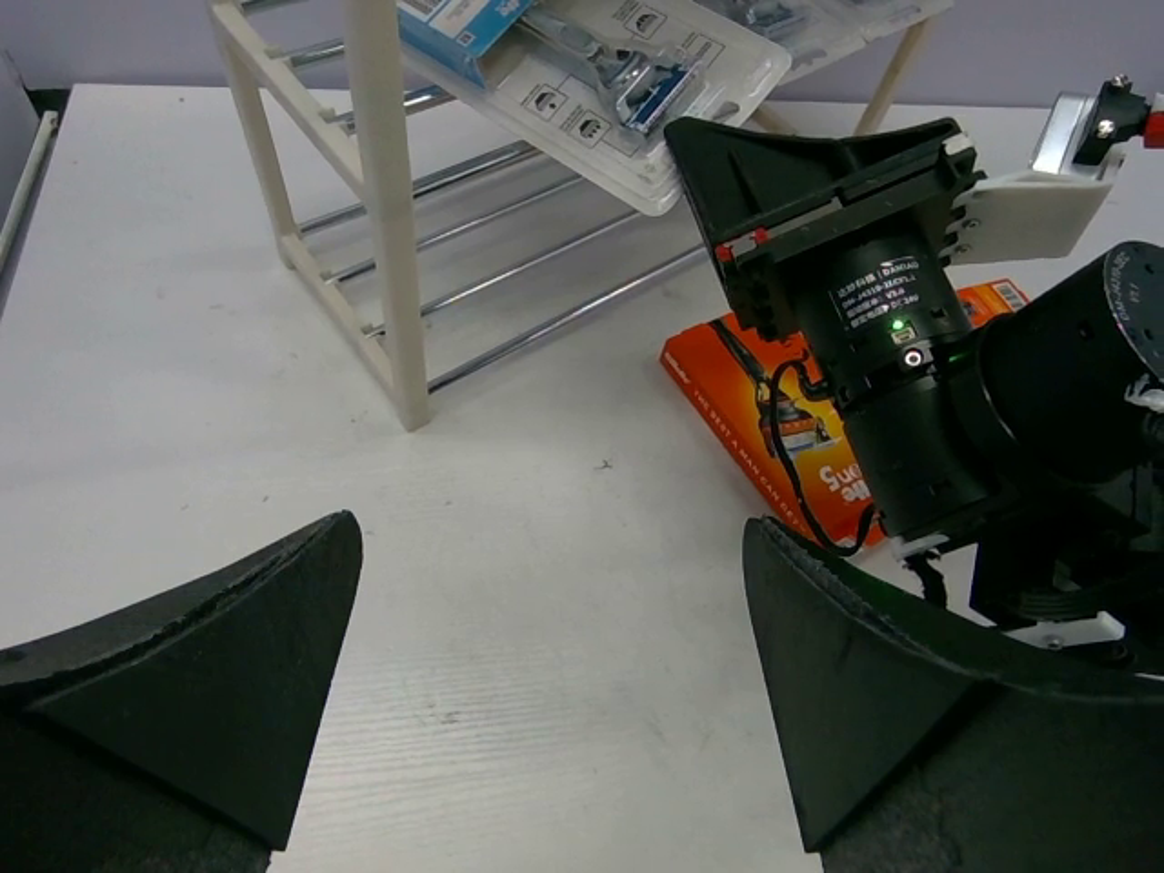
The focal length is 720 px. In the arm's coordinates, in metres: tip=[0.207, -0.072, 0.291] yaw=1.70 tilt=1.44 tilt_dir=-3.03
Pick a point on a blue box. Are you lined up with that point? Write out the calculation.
Blue box: pixel (455, 31)
Spot straight below the gripper: (503, 747)
Error right in the picture: about -0.054 m
Error up in the picture: about 0.292 m
Picture right, in the arm's axes = (cos(yaw), sin(yaw)) = (cos(1.70), sin(1.70)) = (-0.129, 0.992)
Picture up, in the arm's axes = (-sin(yaw), cos(yaw)) = (-0.992, -0.129)
Move = error right * picture right + error up * picture up = -0.054 * (-0.129, 0.992) + 0.292 * (-0.992, -0.129) = (-0.283, -0.091) m
Goal = tip + move = (0.207, -0.072) + (-0.283, -0.091) = (-0.076, -0.163) m
Distance to move = sqrt((-0.283)^2 + (-0.091)^2) = 0.297 m
Lined up (within 0.02 m)? 0.297 >= 0.02, so no
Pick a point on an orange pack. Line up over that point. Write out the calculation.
Orange pack: pixel (721, 364)
Spot straight below the gripper: (503, 747)
Error right in the picture: about 0.135 m
Error up in the picture: about 0.256 m
Picture right, in the arm's axes = (cos(yaw), sin(yaw)) = (cos(1.70), sin(1.70)) = (-0.129, 0.992)
Picture up, in the arm's axes = (-sin(yaw), cos(yaw)) = (-0.992, -0.129)
Move = error right * picture right + error up * picture up = 0.135 * (-0.129, 0.992) + 0.256 * (-0.992, -0.129) = (-0.271, 0.101) m
Goal = tip + move = (0.207, -0.072) + (-0.271, 0.101) = (-0.064, 0.029) m
Distance to move = sqrt((-0.271)^2 + 0.101^2) = 0.289 m
Lined up already (within 0.02 m)? 0.289 >= 0.02, so no
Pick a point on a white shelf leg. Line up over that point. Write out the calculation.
White shelf leg: pixel (373, 37)
Spot straight below the gripper: (503, 747)
Error right in the picture: about -0.068 m
Error up in the picture: about 0.178 m
Picture right, in the arm's axes = (cos(yaw), sin(yaw)) = (cos(1.70), sin(1.70)) = (-0.129, 0.992)
Picture up, in the arm's axes = (-sin(yaw), cos(yaw)) = (-0.992, -0.129)
Move = error right * picture right + error up * picture up = -0.068 * (-0.129, 0.992) + 0.178 * (-0.992, -0.129) = (-0.168, -0.090) m
Goal = tip + move = (0.207, -0.072) + (-0.168, -0.090) = (0.039, -0.162) m
Distance to move = sqrt((-0.168)^2 + (-0.090)^2) = 0.191 m
Lined up already (within 0.02 m)? 0.191 >= 0.02, so no
